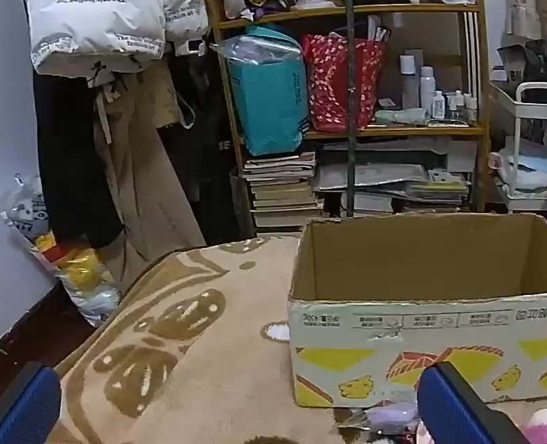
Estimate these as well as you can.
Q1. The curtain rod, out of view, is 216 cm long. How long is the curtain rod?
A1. 216 cm

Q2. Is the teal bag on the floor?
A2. No

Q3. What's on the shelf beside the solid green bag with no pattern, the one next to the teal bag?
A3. The bag next to the teal one is red with a light pattern, not solid green, and bottles stand beside it.

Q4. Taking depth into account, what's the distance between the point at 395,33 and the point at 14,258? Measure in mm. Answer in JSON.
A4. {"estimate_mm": 1328}

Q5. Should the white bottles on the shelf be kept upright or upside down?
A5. Upright

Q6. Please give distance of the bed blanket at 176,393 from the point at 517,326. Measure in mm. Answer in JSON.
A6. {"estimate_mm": 306}

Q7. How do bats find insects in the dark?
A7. Many bats use echolocation, listening for the echoes of their own calls.

